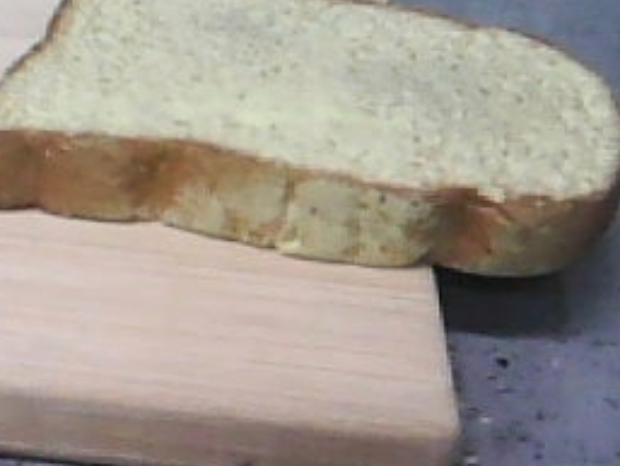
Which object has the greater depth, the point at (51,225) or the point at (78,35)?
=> point at (78,35)
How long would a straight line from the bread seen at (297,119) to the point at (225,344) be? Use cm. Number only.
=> 6.5
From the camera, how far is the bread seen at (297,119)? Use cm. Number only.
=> 26.2
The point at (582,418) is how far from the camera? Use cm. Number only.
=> 24.1
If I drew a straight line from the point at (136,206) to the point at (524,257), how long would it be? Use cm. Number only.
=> 8.1
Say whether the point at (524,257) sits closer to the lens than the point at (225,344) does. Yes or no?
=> No.
